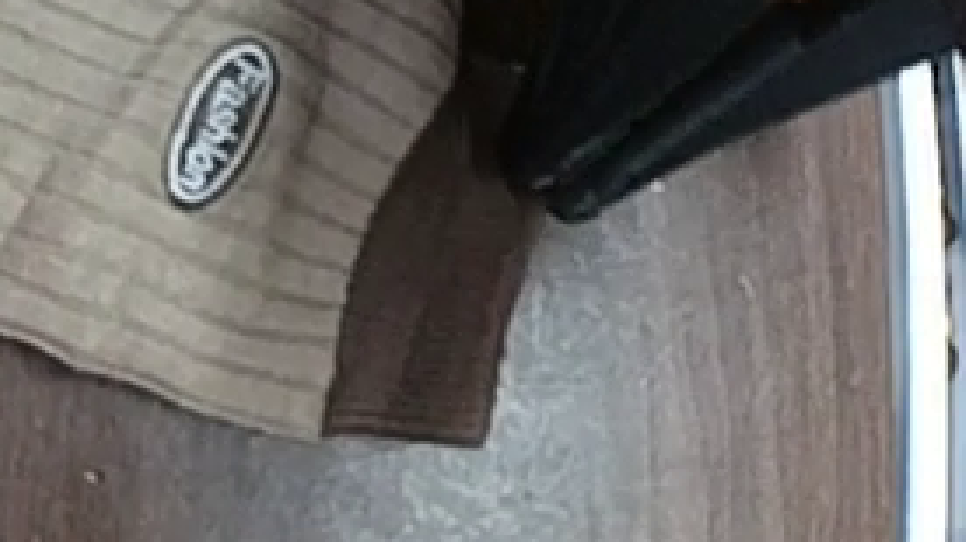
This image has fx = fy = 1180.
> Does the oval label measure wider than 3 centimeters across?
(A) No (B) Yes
A
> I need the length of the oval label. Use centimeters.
3.0 centimeters
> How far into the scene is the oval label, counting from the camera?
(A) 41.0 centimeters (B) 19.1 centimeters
B
